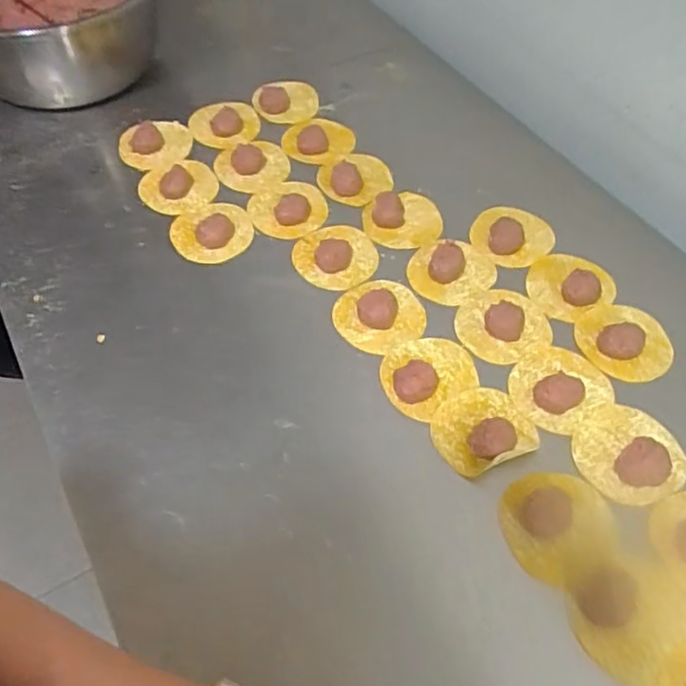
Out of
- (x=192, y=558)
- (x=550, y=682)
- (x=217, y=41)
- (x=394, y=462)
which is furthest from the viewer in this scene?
(x=217, y=41)

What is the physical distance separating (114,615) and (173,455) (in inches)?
4.84

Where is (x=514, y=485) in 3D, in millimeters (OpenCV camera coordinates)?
(131, 109, 484)

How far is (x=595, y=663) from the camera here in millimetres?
416

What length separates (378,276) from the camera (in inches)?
24.22

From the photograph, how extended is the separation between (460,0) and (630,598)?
103.1cm

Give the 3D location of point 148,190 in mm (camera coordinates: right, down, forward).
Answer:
(-210, -165, 681)

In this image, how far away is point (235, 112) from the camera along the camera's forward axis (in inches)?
29.36

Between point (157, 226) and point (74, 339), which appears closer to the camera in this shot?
point (74, 339)

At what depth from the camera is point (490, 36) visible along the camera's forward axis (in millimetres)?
1236

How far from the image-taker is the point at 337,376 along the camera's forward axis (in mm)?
556

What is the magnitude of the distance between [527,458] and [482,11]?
37.92 inches

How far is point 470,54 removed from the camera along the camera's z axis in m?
1.324

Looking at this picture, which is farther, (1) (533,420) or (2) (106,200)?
(2) (106,200)

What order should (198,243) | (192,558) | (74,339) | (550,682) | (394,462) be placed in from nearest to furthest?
1. (550,682)
2. (192,558)
3. (394,462)
4. (74,339)
5. (198,243)

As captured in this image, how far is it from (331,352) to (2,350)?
114.6 cm

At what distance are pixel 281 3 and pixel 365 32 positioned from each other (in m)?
0.130

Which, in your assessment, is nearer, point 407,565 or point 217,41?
point 407,565

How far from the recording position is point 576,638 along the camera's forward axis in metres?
0.424

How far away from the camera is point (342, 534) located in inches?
18.69

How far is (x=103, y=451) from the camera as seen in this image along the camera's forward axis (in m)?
0.505

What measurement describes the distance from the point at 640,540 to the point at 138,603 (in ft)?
1.176

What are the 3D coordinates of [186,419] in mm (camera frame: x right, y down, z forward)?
(-130, 64, 525)
